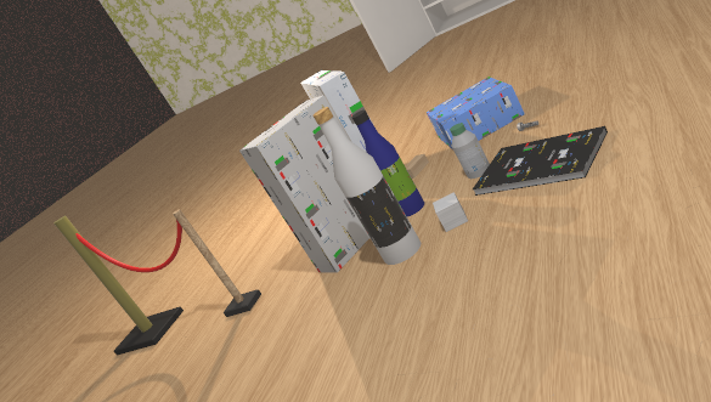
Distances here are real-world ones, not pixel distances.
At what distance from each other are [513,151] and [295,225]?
458 millimetres

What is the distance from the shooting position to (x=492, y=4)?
106.23 inches

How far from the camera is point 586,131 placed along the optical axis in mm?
1138

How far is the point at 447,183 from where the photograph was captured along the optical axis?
1300 millimetres

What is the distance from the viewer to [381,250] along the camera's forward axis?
1117 millimetres

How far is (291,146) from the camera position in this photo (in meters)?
1.160

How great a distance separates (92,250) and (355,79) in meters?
1.718

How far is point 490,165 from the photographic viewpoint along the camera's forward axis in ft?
4.039

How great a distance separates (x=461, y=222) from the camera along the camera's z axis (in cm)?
111.3

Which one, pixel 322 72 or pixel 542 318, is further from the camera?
pixel 322 72

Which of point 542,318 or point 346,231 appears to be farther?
point 346,231

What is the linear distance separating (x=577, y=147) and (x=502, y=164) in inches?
6.21

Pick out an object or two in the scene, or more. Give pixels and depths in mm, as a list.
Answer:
- book (542, 162): 1125 mm
- box (306, 186): 1177 mm
- bottle (389, 165): 1219 mm

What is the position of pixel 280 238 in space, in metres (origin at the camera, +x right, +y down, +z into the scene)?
(-0.180, 0.090, 1.537)

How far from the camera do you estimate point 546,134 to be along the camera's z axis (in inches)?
49.54

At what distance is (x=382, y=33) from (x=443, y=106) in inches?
45.23

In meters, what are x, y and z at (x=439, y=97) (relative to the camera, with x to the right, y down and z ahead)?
(0.260, -0.320, 1.890)
